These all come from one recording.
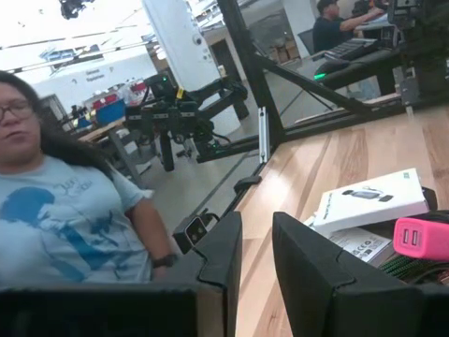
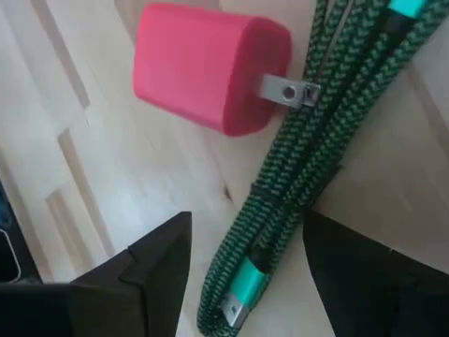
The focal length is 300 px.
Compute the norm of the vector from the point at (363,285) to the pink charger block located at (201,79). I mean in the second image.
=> ~66 mm
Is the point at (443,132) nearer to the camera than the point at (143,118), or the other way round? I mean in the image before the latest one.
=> I'd say the point at (443,132).
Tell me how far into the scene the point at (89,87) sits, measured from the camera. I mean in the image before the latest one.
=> I'd estimate 4248 mm.
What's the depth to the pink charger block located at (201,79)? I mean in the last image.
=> It's roughly 83 mm from the lens.
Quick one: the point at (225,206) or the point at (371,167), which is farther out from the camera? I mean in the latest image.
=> The point at (225,206) is the farther one.
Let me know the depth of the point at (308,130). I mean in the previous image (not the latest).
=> 765 mm from the camera.
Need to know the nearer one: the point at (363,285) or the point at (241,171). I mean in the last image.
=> The point at (363,285) is closer to the camera.
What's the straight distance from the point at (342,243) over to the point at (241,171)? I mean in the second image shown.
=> About 49 mm.
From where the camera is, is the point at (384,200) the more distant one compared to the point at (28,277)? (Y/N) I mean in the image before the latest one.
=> N
